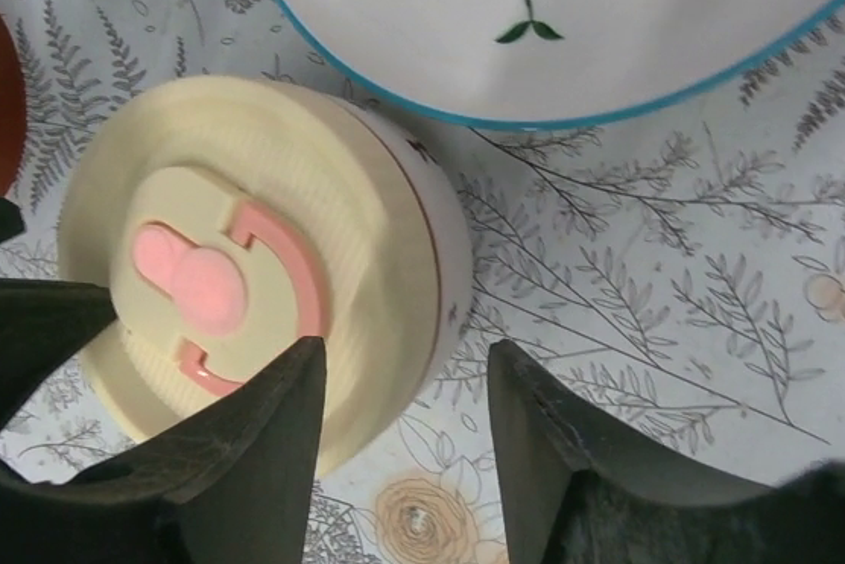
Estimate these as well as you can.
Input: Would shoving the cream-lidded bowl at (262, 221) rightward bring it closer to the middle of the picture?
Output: Yes
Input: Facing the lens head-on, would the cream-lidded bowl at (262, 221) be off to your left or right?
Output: Right
